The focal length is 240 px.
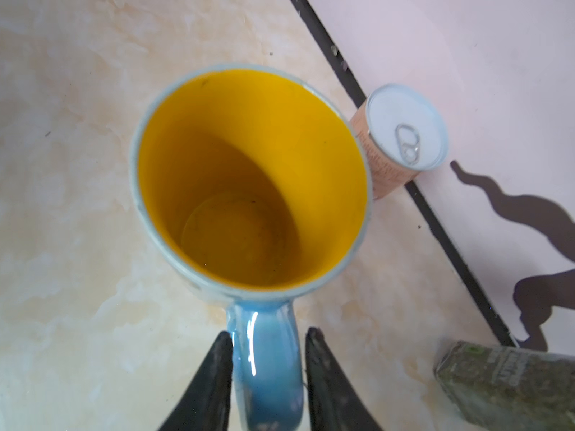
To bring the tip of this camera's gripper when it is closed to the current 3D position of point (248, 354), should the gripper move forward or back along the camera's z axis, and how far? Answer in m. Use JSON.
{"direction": "back", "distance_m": 0.022}

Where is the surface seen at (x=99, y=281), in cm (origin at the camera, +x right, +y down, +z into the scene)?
(-12.5, 4.0, 15.1)

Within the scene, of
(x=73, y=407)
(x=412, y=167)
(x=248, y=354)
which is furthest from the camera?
(x=412, y=167)

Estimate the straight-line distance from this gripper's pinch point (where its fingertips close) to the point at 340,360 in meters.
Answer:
0.12

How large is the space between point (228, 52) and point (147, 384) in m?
0.27

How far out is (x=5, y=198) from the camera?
145 mm

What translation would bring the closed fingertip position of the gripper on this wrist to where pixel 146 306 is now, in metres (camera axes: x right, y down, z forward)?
(-0.085, 0.011, 0.060)

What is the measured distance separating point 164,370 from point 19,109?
0.21 metres

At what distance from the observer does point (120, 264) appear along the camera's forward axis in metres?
0.16

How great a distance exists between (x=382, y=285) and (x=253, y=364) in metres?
0.17

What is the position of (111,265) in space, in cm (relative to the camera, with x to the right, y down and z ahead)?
(-12.0, 3.2, 15.5)

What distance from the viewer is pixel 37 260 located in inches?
5.61

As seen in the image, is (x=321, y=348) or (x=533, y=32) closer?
(x=321, y=348)

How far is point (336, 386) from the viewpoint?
2.69 inches

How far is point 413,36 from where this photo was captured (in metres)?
0.25

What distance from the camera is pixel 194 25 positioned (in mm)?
236

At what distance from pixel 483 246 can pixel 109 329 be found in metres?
0.33

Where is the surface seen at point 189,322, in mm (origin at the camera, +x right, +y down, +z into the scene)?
(-67, 68, 162)

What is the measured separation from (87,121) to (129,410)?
0.19 m

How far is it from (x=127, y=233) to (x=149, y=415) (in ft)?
0.35

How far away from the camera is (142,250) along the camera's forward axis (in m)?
0.16

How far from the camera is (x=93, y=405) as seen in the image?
134mm

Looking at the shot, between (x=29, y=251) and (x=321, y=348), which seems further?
(x=29, y=251)

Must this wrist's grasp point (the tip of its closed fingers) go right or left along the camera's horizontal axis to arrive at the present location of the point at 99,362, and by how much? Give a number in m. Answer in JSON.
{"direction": "left", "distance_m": 0.105}

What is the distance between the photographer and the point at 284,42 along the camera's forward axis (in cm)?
26.9

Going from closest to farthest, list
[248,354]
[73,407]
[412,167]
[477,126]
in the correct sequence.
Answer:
[248,354] < [73,407] < [412,167] < [477,126]

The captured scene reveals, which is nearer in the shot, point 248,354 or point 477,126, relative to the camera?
point 248,354
